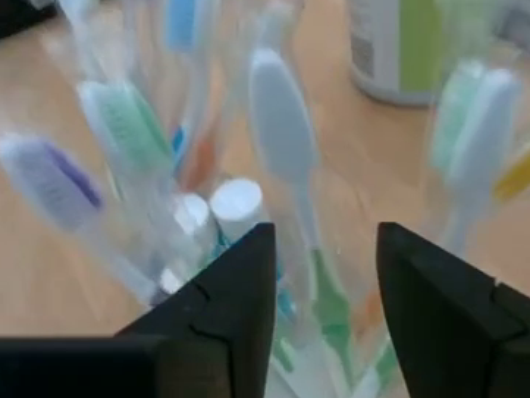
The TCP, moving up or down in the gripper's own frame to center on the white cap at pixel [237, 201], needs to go 0.031 m down.
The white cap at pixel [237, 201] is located 0.095 m from the end effector's fingertips.
